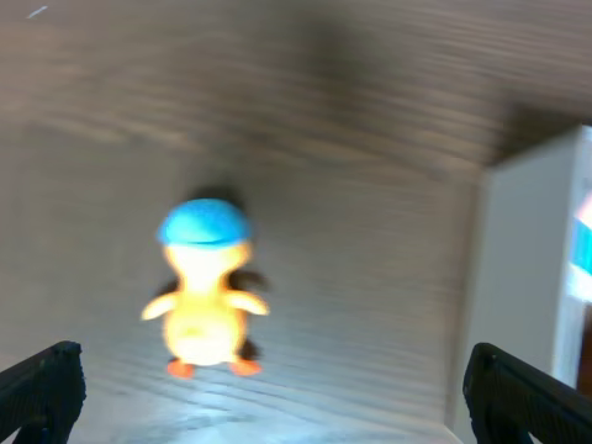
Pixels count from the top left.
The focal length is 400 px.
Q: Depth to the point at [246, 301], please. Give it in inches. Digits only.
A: 10
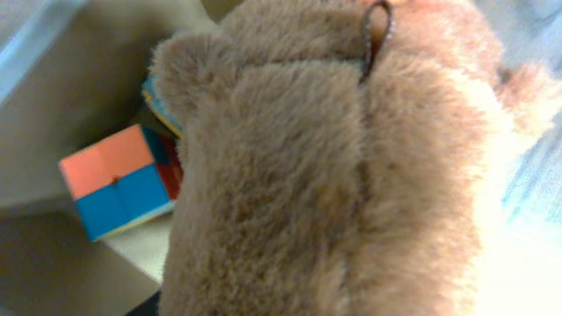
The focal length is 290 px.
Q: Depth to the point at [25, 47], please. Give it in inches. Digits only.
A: 4
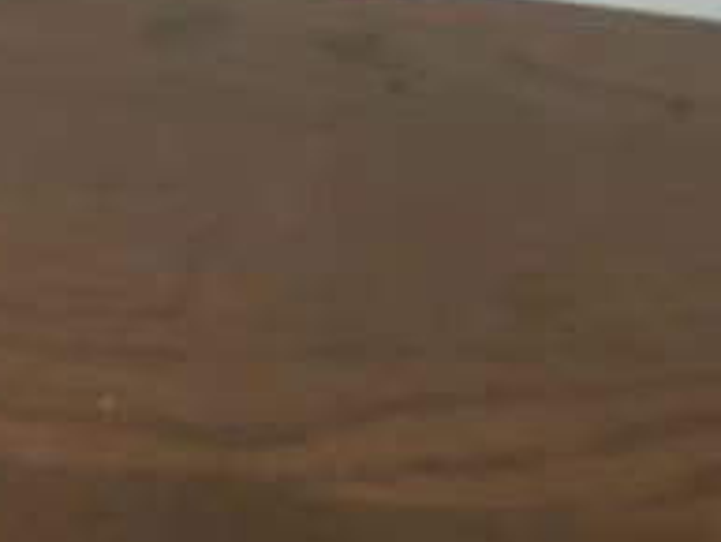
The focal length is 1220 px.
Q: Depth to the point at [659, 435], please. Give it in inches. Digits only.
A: 15
